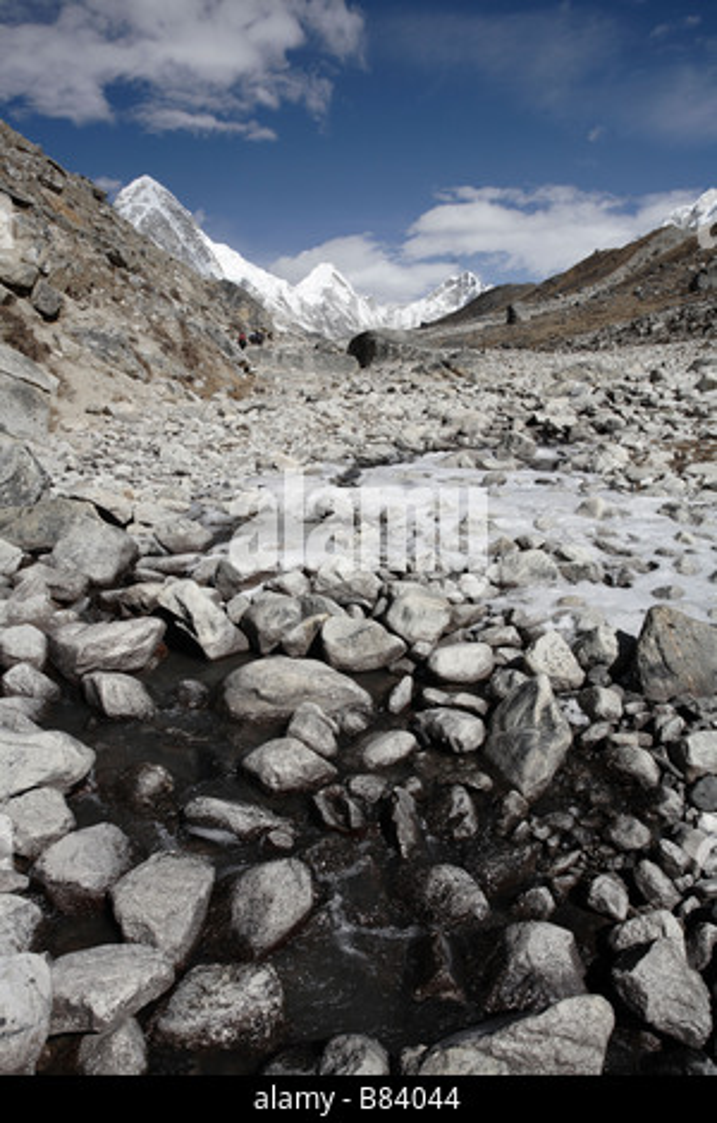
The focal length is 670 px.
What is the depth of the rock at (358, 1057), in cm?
347.3
